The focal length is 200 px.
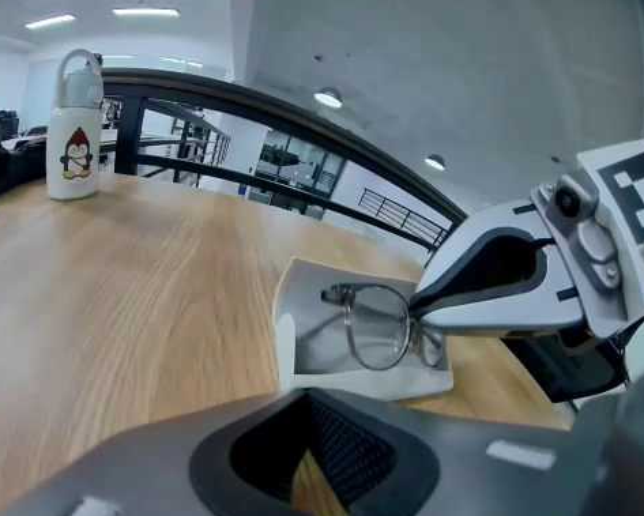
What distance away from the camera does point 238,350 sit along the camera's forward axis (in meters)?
0.122

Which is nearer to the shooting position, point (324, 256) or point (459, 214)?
point (324, 256)

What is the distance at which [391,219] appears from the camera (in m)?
5.845

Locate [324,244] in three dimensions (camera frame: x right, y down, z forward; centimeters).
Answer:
(0.5, -2.6, 38.6)

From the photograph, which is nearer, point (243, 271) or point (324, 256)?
point (243, 271)

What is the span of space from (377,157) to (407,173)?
0.147 m

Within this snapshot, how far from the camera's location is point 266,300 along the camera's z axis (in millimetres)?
180

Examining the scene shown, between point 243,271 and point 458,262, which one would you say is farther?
point 243,271

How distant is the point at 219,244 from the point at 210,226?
0.053 meters

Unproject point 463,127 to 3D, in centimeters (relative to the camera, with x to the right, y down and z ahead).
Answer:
(294.3, -276.7, 355.4)

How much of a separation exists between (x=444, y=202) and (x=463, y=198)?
5.095 m

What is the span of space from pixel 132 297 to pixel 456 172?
5.952m

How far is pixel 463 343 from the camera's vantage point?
0.862 ft

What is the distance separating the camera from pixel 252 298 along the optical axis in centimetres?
17.4

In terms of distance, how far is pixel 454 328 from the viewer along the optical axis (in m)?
0.112

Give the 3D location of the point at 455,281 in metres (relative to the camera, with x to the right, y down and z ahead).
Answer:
(0.090, 0.014, 0.126)

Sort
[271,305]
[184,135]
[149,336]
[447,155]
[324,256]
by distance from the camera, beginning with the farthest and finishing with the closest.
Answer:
[447,155], [184,135], [324,256], [271,305], [149,336]

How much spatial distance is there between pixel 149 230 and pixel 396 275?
415 mm

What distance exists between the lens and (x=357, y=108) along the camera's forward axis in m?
4.893

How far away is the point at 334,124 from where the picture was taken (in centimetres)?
57.1

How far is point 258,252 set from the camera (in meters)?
0.254

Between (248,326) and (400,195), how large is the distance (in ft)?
21.813

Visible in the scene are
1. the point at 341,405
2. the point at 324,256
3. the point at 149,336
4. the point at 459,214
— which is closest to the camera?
the point at 341,405
